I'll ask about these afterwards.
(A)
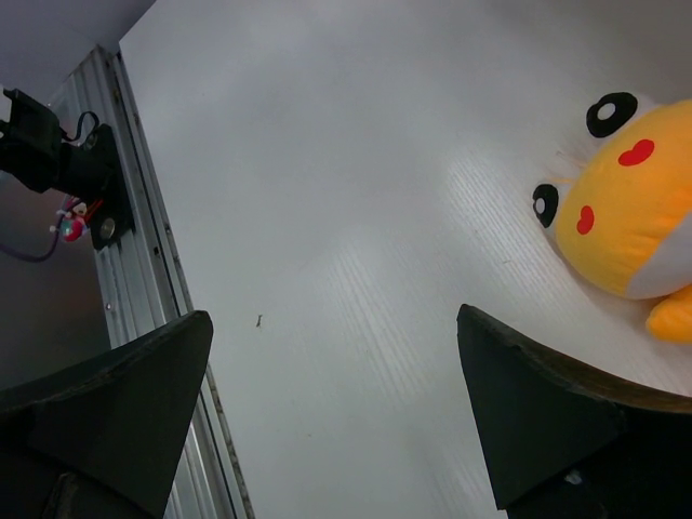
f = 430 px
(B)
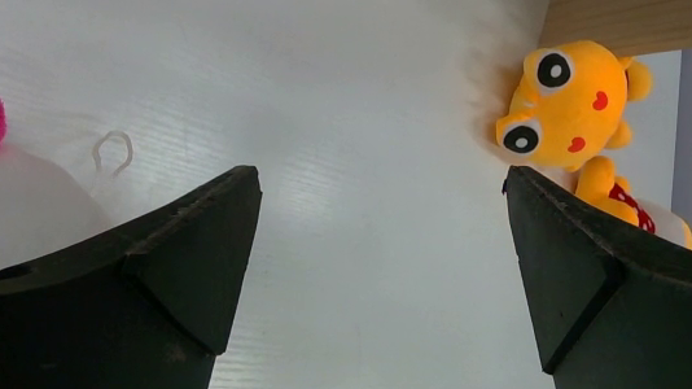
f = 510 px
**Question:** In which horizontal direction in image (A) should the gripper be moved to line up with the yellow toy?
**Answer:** right

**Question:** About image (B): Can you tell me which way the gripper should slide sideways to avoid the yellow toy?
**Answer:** left

